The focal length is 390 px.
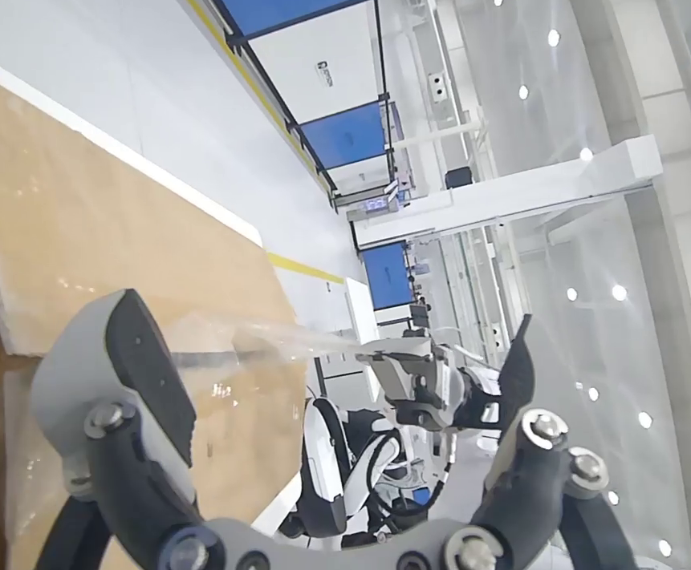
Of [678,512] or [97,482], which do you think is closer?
[97,482]

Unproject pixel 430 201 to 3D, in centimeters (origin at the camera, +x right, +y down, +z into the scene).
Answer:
(132.2, -129.3, 605.0)

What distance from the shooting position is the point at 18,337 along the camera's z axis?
0.12 m

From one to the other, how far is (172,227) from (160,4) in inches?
89.75

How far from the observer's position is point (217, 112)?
92.38 inches

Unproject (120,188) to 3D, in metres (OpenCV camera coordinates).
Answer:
(-0.123, -0.053, 0.204)

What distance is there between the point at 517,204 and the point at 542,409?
5843 mm

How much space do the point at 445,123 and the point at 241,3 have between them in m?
4.20

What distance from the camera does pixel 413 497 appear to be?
7.738 ft

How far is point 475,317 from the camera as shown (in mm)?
6976

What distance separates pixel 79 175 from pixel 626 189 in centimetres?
569.9

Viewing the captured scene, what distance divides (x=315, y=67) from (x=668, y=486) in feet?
21.66

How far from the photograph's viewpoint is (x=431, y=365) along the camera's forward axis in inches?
12.47

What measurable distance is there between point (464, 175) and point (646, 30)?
2717 millimetres

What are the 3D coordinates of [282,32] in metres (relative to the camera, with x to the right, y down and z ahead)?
(-0.460, -1.828, 2.776)

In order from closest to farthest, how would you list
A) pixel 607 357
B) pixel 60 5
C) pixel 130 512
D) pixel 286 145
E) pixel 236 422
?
pixel 130 512 → pixel 236 422 → pixel 60 5 → pixel 286 145 → pixel 607 357

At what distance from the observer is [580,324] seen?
590.4 cm

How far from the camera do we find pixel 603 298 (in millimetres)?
5423

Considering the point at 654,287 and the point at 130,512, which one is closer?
the point at 130,512

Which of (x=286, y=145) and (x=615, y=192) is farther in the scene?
(x=615, y=192)

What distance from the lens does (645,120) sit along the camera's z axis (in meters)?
4.31

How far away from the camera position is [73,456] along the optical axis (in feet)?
0.24

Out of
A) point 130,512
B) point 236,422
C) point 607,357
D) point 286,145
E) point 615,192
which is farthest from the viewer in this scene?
point 607,357
